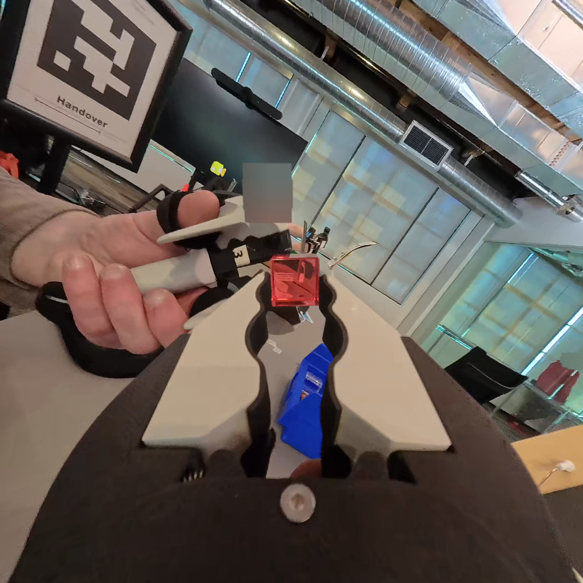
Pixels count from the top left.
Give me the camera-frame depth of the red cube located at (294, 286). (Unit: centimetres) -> approximately 13.7 centimetres
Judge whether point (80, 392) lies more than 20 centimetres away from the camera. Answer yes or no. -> yes
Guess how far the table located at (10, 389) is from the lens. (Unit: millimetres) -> approximately 277 millimetres
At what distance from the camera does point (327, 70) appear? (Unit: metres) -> approximately 3.965 metres
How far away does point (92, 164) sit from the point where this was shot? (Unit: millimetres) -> approximately 4658 millimetres
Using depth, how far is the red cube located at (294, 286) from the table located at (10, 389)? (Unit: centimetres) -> approximately 32.2 centimetres
